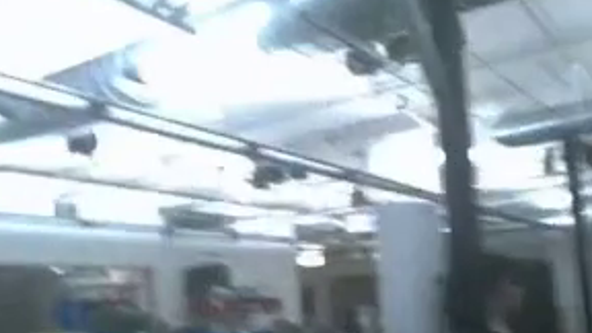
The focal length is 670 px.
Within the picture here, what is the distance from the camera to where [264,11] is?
262.5 centimetres

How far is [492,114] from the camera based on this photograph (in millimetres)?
3746

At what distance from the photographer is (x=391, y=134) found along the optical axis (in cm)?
423.4

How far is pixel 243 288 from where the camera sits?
4.26m

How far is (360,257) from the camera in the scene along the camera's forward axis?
4487 mm

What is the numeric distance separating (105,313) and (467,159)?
3.53 metres

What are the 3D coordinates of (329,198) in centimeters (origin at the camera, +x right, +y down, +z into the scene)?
(21.3, 21.2, 437.1)

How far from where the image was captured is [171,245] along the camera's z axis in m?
4.21

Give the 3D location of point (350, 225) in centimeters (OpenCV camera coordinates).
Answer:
(35.0, 38.9, 441.2)

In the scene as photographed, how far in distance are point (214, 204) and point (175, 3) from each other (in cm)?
194.7

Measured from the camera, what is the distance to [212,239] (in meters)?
4.29

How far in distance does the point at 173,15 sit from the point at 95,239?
2.02 metres

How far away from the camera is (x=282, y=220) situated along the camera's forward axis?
433.0 cm

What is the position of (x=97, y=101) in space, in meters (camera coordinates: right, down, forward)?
(-0.951, -0.306, 3.209)

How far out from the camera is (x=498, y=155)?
378.0 centimetres
